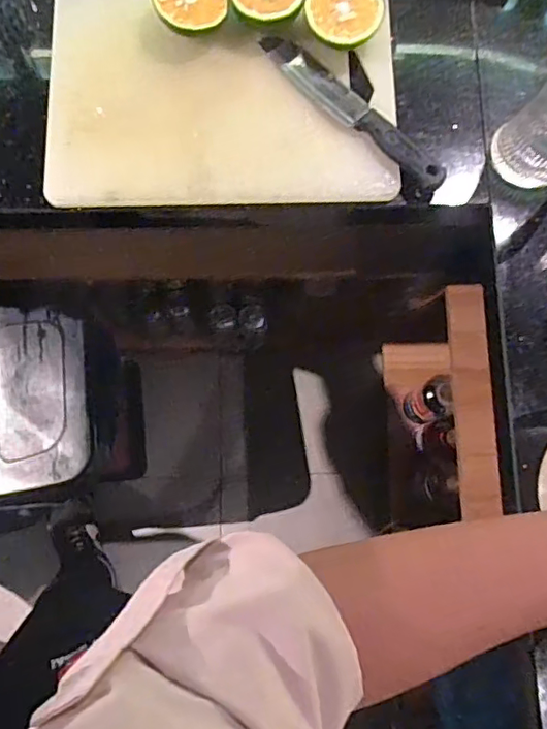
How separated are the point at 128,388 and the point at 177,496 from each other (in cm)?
25.1

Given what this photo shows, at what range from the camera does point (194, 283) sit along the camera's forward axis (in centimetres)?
122.9

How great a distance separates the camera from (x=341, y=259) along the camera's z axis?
1.197 meters

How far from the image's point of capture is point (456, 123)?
58.5cm

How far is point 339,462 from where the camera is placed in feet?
4.140

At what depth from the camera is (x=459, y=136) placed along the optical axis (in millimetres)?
583

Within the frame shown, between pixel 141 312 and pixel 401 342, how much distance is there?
1.770 feet

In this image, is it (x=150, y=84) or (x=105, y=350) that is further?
(x=105, y=350)

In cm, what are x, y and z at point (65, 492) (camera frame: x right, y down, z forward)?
(-41.4, 25.4, 116.8)

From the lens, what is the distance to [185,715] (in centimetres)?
18.4

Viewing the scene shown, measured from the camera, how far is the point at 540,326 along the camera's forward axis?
55.0cm

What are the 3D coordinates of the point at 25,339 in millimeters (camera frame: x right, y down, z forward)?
(-376, -38, 889)

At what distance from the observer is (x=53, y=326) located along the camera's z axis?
35.12 inches

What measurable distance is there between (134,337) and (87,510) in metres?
0.362

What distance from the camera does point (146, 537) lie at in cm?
122.4

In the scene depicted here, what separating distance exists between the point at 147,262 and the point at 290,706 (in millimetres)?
1071

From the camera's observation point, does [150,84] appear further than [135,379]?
No

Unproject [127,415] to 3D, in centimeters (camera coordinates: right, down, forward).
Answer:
(-30.6, 10.7, 122.8)

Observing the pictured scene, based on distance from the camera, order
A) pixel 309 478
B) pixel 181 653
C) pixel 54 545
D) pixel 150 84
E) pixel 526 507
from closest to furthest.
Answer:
pixel 181 653 < pixel 526 507 < pixel 150 84 < pixel 54 545 < pixel 309 478

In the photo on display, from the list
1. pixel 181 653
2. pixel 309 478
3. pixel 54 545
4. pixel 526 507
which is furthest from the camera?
pixel 309 478

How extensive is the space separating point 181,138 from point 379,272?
0.671 metres

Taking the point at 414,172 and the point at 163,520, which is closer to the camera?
the point at 414,172

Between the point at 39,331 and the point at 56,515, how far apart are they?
0.447 meters
